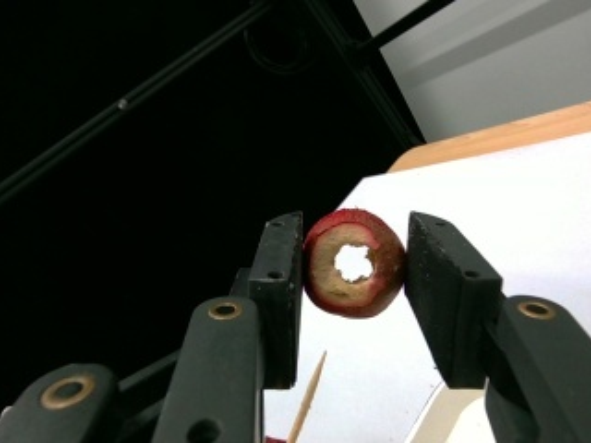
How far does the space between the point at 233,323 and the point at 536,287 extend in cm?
24.0

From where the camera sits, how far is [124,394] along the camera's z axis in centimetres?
6.2

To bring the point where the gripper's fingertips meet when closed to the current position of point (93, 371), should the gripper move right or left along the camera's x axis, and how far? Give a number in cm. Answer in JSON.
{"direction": "left", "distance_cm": 4.6}

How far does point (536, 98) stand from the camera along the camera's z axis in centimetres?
137.9

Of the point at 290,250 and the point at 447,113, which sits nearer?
the point at 290,250

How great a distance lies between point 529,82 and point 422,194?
123.3cm

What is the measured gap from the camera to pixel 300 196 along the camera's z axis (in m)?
1.468

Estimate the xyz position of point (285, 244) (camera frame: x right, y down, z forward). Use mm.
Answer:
(-2, 5, 88)

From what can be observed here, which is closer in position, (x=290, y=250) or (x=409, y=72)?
(x=290, y=250)

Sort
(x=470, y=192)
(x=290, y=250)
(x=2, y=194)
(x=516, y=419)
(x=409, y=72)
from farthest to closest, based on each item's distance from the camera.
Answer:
1. (x=409, y=72)
2. (x=2, y=194)
3. (x=470, y=192)
4. (x=290, y=250)
5. (x=516, y=419)

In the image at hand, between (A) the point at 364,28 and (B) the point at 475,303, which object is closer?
(B) the point at 475,303

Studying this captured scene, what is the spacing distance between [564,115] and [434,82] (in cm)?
125.8

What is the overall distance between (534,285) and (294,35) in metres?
1.412

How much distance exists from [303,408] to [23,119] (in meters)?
1.133

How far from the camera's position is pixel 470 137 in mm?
503

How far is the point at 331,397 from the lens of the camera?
0.292m

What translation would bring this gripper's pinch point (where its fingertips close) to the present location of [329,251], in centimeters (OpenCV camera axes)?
(-0.8, -0.2, -2.2)

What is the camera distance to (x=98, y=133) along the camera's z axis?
115.3cm

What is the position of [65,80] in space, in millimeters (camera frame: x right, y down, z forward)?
(-622, -384, 1125)

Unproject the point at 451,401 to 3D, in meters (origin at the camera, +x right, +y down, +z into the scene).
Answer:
(0.085, 0.098, 0.211)

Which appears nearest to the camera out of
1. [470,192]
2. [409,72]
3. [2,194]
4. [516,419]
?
[516,419]

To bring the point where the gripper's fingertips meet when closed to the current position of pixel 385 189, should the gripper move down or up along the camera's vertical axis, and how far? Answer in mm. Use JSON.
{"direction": "up", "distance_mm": 51}

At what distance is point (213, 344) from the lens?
62 mm

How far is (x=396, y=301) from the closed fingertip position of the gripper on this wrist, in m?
0.234

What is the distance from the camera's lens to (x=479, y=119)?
5.073 feet

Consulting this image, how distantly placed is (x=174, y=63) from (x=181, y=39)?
88 mm

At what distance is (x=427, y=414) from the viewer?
20.7 cm
